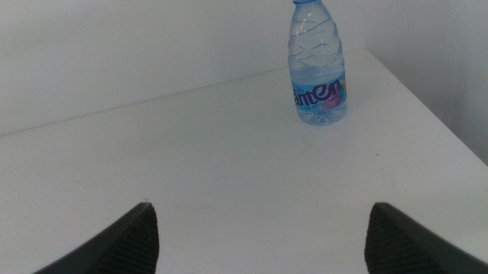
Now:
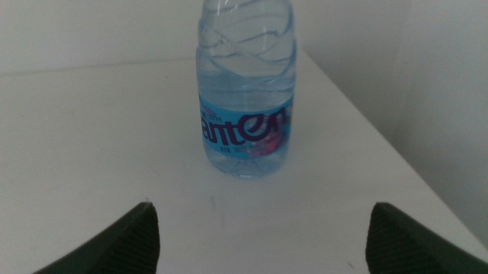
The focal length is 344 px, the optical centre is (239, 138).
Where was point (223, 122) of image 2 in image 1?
[305, 92]
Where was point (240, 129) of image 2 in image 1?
[314, 94]
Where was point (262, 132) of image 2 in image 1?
[326, 94]
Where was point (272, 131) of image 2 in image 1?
[332, 94]
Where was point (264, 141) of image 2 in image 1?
[329, 100]
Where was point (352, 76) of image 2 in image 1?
[411, 62]
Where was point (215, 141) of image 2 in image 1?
[302, 104]
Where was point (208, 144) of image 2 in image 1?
[298, 107]
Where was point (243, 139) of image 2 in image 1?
[316, 100]
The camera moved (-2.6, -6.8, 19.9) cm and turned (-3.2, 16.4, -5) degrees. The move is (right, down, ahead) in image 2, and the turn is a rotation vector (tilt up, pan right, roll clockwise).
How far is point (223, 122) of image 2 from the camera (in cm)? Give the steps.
Same point in image 1: (305, 92)
Lens distortion: small
With the camera's turn undone = (305, 92) rotated by (3.2, -16.4, 5) degrees = (210, 75)
Disparity in y = 75 - 122 = -47 px
Pixels from centre = 75 - 138 = -63 px
Depth = (focal length · move down - pixels from centre · move ahead) / disparity = (344 · (-6.8) - (-63) · 19.9) / (-47) = (-2339.2 - (-1253.7)) / (-47) = -1085.5 / (-47) = 23.1 cm
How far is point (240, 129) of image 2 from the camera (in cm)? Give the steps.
Same point in image 1: (314, 94)
Lens distortion: small
With the camera's turn undone = (314, 94) rotated by (3.2, -16.4, 5) degrees = (219, 78)
Disparity in y = 78 - 129 = -51 px
Pixels from centre = 78 - 138 = -60 px
Depth = (focal length · move down - pixels from centre · move ahead) / disparity = (344 · (-6.8) - (-60) · 19.9) / (-51) = (-2339.2 - (-1194)) / (-51) = -1145.2 / (-51) = 22.5 cm
